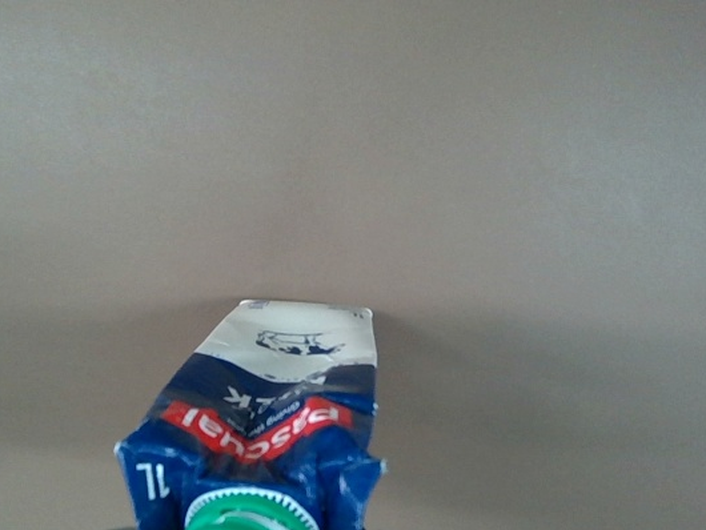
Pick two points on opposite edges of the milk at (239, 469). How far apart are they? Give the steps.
True size: about 6.0 cm
Opposite edges: (123, 469), (382, 469)
Size in the image = 382 - 123 = 259 px
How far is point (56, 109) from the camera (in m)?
0.290
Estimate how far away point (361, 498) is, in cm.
11.9
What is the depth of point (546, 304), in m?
0.310
